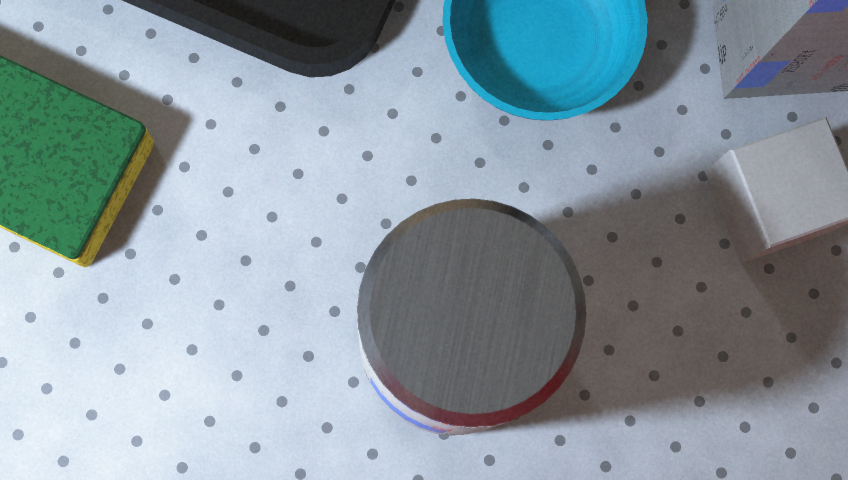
Along the viewing direction, how far away is the block located at (781, 189) (inches)? Just the number. 20
Tell me how far into the scene the spot at (837, 414) sits, measured from the camera. Measure in inches. Just the number. 21
How far is the block located at (781, 189) away from the can located at (469, 316) (inches)? Just the number. 6
Quick one: the spot at (540, 79) nearer the lens than the spot at (434, 341)? No
